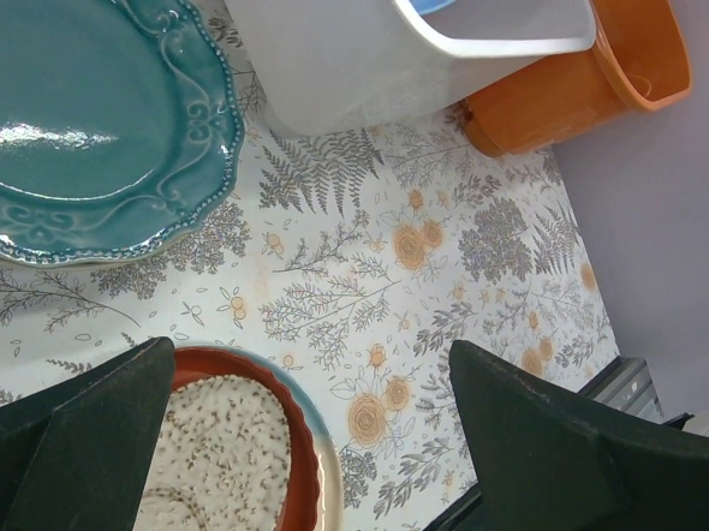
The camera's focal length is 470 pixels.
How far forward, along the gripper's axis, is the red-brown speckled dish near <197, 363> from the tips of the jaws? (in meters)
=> 0.072 m
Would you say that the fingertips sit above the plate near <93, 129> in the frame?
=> nope
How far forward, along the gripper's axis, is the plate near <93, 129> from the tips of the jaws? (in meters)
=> 0.144 m
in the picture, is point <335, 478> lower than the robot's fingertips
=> yep
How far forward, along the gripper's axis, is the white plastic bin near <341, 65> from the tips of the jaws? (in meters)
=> 0.216 m
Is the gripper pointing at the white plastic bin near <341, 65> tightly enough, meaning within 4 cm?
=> yep
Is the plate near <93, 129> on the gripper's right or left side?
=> left
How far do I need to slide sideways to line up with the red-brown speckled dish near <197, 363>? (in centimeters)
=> left 7.2 cm
